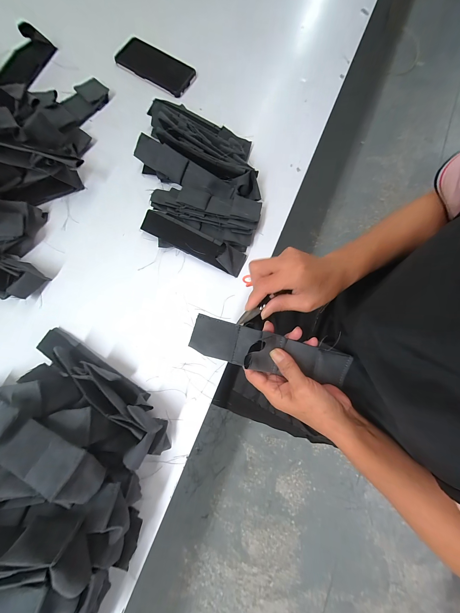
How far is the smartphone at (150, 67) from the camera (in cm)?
49.4
